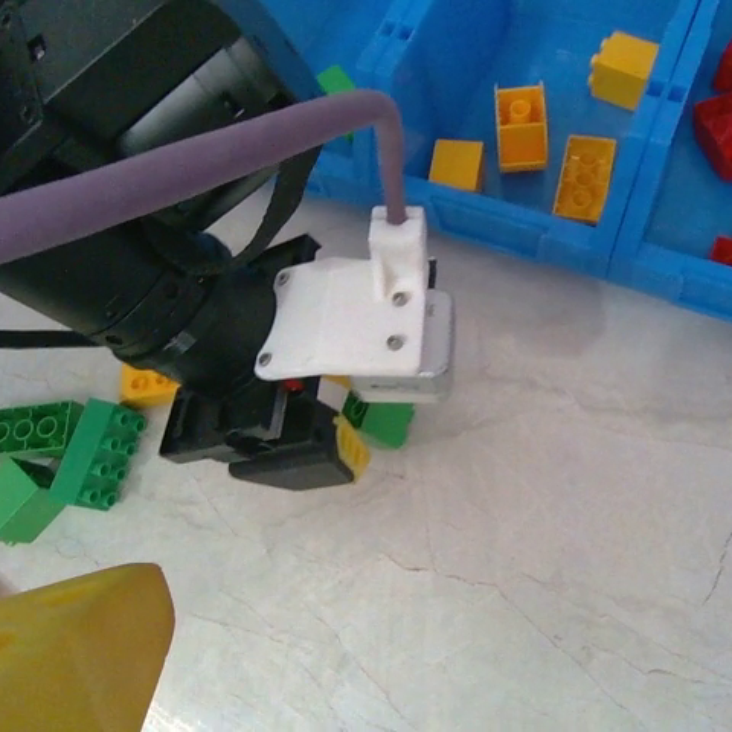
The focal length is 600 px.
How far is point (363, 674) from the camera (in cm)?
32.6
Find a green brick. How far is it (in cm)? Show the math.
Location: (102, 449)
Endpoints: (79, 506), (118, 406)
Apparent size = √((118 - 79)² + (506 - 406)²) = 107 px
Real size ≈ 6.1 cm
Distance = focal length · real size / apparent size = 600 · 6.1 / 107 = 34.2 cm
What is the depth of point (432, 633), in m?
0.330
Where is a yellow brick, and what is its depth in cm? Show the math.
Location: (458, 159)
Endpoints: (432, 161), (482, 167)
Apparent size = √((482 - 432)² + (167 - 161)²) = 50 px
Real size ≈ 3.3 cm
Distance = focal length · real size / apparent size = 600 · 3.3 / 50 = 39.6 cm
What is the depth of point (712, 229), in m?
0.394
